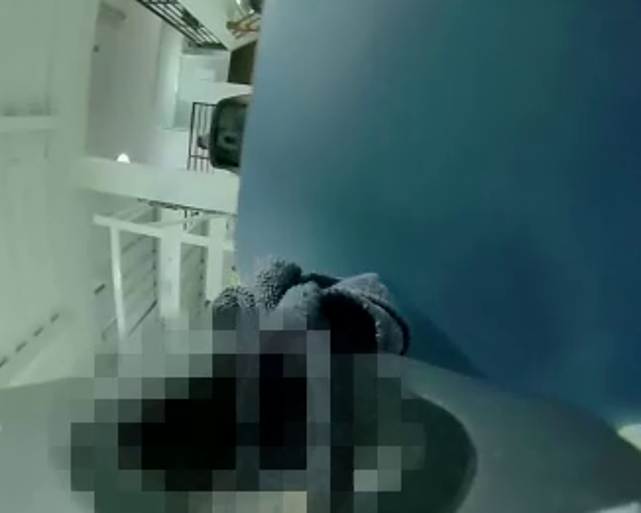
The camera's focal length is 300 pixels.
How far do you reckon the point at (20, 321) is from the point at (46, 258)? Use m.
0.59
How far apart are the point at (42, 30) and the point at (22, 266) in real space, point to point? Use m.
1.86
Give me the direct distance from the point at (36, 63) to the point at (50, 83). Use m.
0.21
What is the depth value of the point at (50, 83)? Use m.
1.47
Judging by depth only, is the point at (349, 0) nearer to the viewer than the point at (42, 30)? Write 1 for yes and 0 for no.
1
